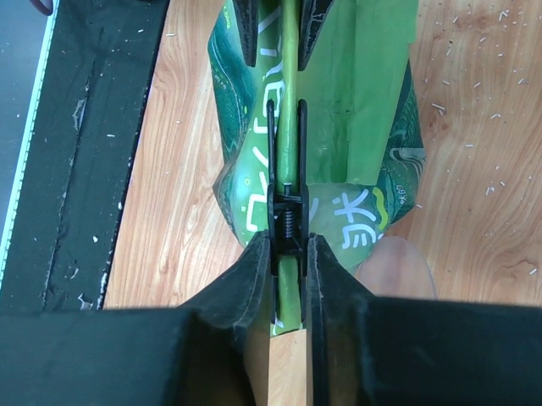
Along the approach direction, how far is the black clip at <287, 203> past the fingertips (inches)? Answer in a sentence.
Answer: Measured along the approach axis, the fingertips are short of the black clip at <287, 203> by 0.4 in.
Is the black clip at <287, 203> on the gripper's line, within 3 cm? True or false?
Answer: true
